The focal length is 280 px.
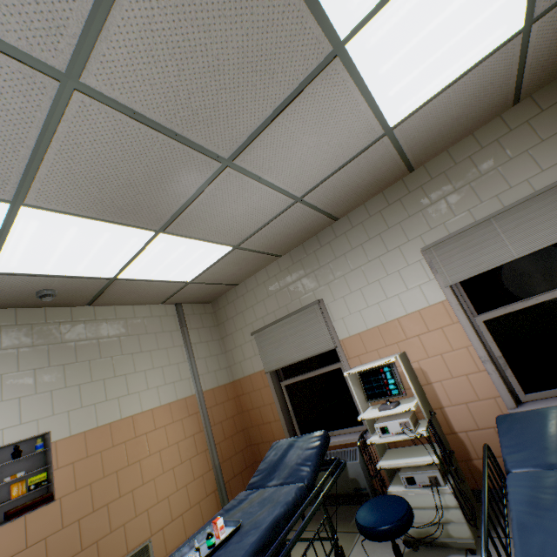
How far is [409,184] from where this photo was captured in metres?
3.21

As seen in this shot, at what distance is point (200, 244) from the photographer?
308cm

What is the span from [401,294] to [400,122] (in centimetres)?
177

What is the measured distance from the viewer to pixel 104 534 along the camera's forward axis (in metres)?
2.75

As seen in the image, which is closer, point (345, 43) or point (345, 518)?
point (345, 43)

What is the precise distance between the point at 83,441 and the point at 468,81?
4.87 m

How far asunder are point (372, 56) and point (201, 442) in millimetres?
4548

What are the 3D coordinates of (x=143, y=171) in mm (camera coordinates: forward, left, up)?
(1926, 936, 737)

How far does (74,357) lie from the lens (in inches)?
127

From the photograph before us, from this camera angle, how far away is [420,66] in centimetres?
189

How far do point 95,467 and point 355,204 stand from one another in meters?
4.12

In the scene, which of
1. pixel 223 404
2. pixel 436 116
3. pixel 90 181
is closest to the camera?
pixel 90 181

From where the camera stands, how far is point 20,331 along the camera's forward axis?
117 inches

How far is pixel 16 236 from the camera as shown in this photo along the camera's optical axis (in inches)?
81.9

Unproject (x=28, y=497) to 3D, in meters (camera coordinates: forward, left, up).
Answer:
(2.49, 2.23, -1.95)

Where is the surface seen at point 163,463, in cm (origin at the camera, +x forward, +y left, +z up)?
(341, 141, -226)

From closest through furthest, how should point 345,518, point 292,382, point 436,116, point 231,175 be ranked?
point 231,175 → point 436,116 → point 345,518 → point 292,382

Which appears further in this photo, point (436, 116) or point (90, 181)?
point (436, 116)

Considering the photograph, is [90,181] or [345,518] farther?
[345,518]

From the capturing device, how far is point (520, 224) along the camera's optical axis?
2553 millimetres

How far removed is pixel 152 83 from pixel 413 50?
62.9 inches

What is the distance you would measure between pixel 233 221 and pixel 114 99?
1.52 metres

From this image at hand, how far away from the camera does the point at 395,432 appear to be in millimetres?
2529
